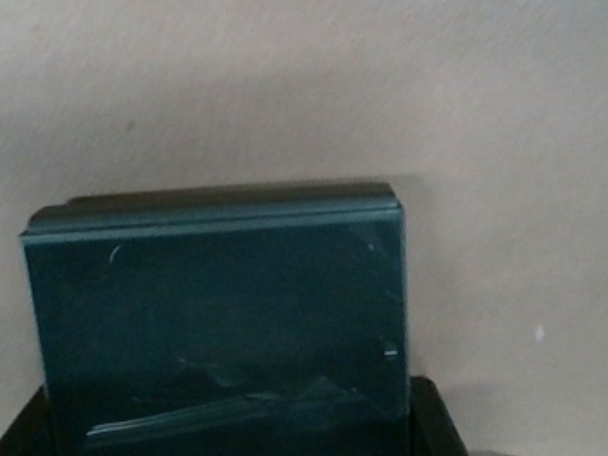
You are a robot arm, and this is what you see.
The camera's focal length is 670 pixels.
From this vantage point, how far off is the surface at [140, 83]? Roughly 130mm.
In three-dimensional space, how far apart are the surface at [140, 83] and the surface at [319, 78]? Roughly 36mm.
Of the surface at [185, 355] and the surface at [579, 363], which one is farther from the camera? The surface at [579, 363].
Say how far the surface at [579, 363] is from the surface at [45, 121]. Roughly 126mm.
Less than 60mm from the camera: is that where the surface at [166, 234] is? No.
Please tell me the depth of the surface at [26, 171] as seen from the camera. Roughly 134mm.
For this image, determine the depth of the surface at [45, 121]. Roughly 131mm.
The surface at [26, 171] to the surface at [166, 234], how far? Roughly 37mm.
